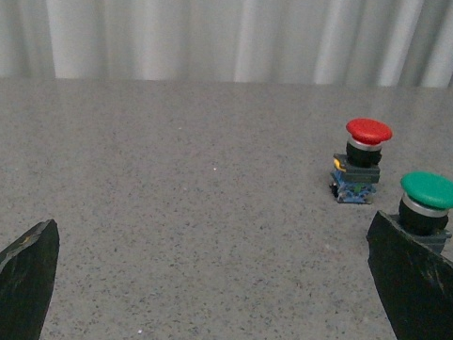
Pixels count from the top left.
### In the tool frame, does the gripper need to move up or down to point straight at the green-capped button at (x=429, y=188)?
down

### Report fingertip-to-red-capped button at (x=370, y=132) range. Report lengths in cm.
27.6 cm

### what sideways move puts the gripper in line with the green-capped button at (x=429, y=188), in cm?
right 16.4 cm

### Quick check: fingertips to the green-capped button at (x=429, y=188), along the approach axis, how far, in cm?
12.6 cm

